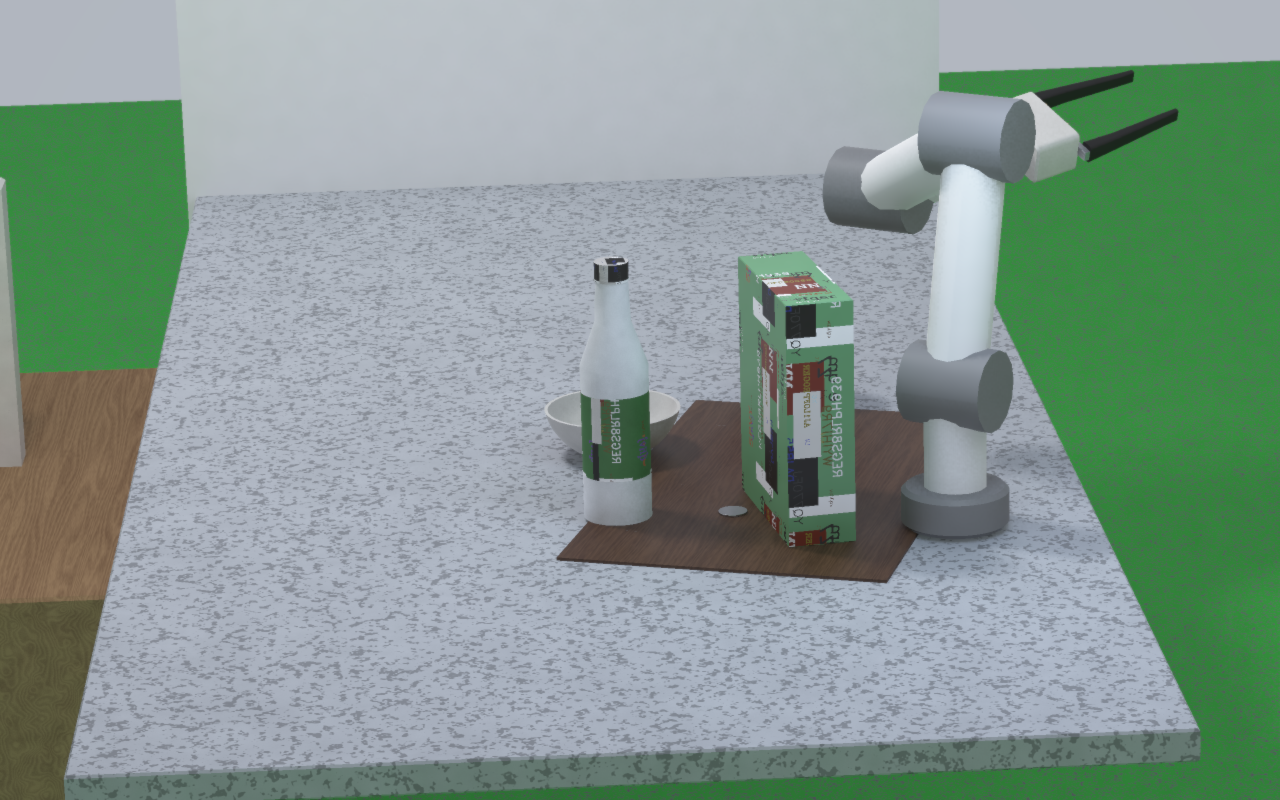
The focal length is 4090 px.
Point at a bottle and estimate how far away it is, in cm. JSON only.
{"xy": [615, 406], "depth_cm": 353.5}
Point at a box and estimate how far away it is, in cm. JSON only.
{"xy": [797, 398], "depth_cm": 346.2}
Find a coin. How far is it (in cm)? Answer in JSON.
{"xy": [732, 511], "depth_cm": 359.0}
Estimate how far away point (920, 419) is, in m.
3.51
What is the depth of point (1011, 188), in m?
7.28
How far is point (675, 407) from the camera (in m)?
3.77
